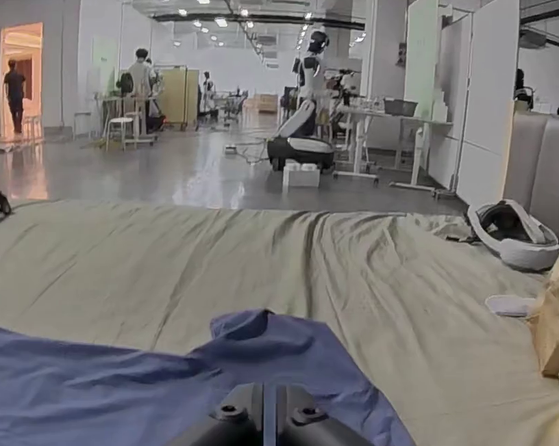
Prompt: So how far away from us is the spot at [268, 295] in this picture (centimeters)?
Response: 61.5cm

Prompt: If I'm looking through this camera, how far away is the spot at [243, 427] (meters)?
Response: 0.083m

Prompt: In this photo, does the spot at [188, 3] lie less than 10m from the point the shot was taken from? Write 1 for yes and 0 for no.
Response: 1

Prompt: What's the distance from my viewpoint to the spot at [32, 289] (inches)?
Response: 21.6in

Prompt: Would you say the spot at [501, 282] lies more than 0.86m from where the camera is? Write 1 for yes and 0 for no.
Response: 0

